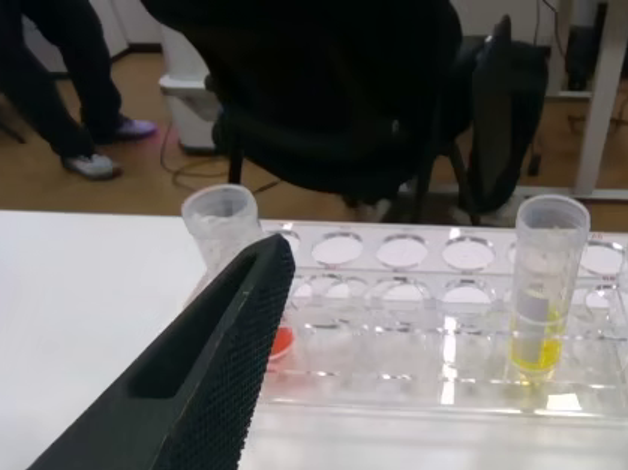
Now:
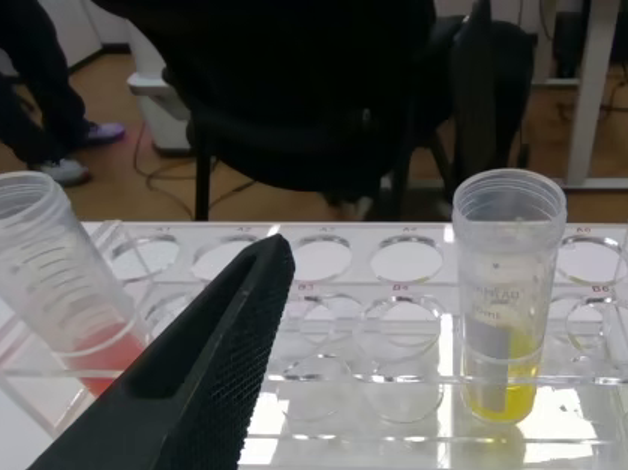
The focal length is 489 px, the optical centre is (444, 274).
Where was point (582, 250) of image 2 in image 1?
[596, 251]
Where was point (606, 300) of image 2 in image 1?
[612, 286]
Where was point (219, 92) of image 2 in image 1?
[259, 99]
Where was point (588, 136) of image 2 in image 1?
[597, 149]
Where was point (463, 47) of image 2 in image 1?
[485, 66]
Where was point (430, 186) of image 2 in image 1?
[447, 191]
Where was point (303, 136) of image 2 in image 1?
[335, 143]
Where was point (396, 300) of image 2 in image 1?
[458, 281]
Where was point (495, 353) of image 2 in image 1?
[535, 316]
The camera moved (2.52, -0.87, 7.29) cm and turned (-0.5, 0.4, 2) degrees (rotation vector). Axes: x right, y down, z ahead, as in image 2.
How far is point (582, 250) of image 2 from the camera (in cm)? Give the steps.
Same point in image 1: (596, 251)
Lens distortion: small
Without the rotation = (596, 251) rotated by (0.5, -0.4, -2) degrees = (591, 242)
Shift in x = 591 - 582 = 9 px, too small to triangulate
Depth by eye ≈ 29.0 cm
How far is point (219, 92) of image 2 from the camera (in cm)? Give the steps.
Same point in image 1: (259, 99)
Lens distortion: small
Without the rotation = (259, 99) rotated by (0.5, -0.4, -2) degrees = (248, 100)
Shift in x = 248 - 219 = 29 px
Pixels from centre = 248 - 444 = -196 px
Depth = (focal length · move right - pixels from centre · move ahead) / shift = (489 · 2.52 - (-196) · 7.29) / 29 = (1232.28 - (-1428.84)) / 29 = 2661.12 / 29 = 91.8 cm
